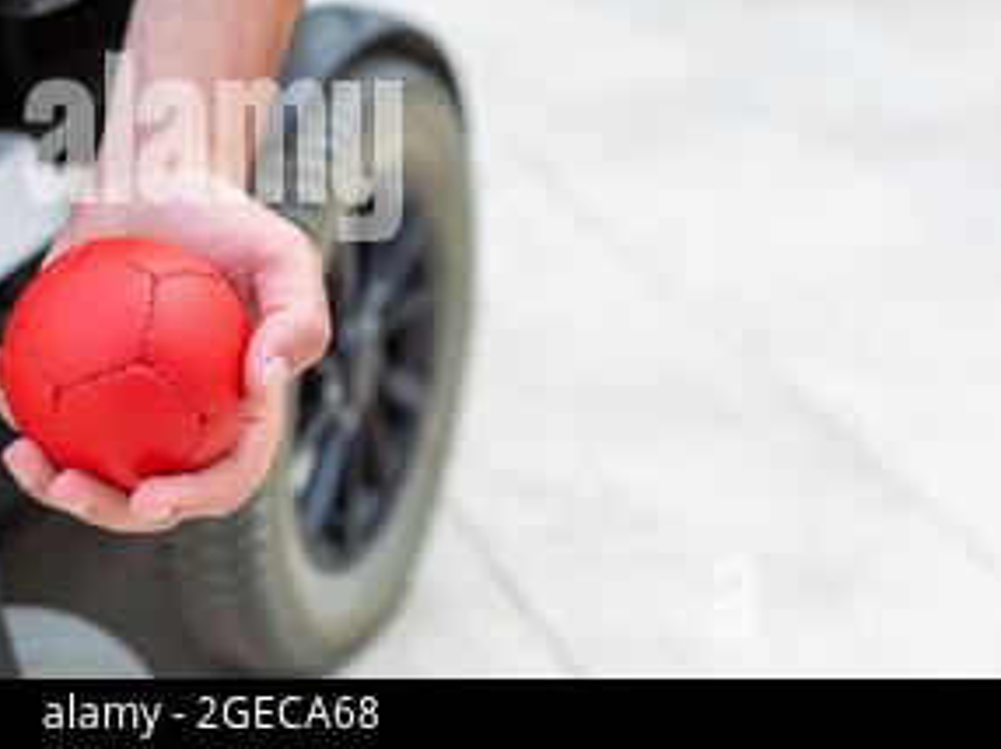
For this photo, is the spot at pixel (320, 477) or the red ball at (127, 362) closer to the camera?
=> The red ball at (127, 362)
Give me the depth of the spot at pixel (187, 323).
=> Approx. 118.7 centimeters
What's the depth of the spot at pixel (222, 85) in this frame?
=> Approx. 129.7 centimeters
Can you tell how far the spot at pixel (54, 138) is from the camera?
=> Approx. 169.3 centimeters
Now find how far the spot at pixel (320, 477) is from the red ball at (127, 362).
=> Approx. 71.9 centimeters
